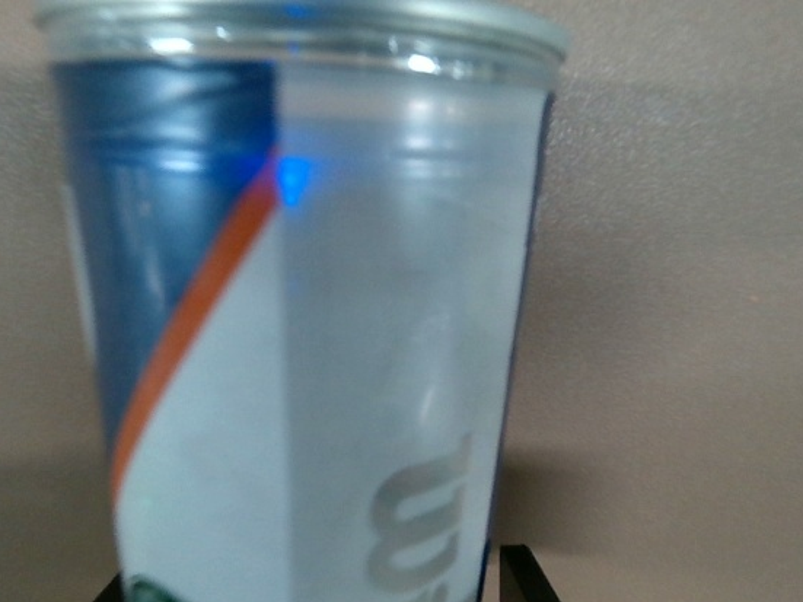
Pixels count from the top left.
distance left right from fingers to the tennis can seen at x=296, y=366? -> Left: 0.2 cm
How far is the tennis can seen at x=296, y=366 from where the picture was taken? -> 9.0 cm
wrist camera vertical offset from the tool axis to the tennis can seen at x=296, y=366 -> Up: 6.6 cm
